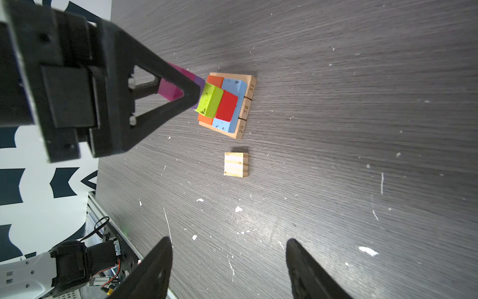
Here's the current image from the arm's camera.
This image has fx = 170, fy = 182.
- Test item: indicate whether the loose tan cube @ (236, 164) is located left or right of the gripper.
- Hmm, right.
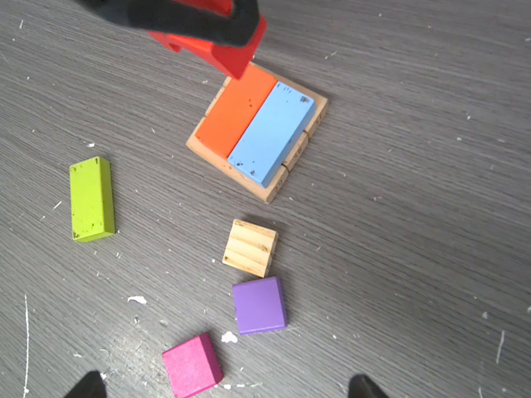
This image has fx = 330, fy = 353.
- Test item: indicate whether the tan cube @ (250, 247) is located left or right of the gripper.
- Hmm, right.
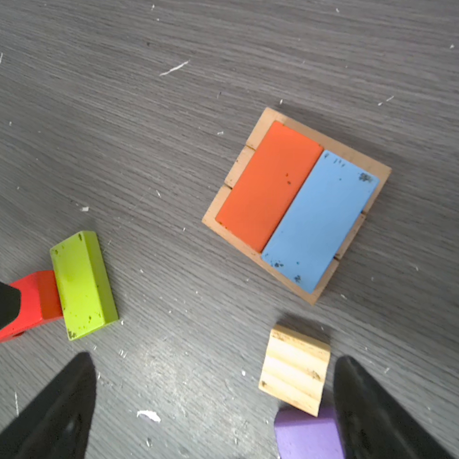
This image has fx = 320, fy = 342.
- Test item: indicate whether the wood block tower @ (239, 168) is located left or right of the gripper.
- Hmm, right.
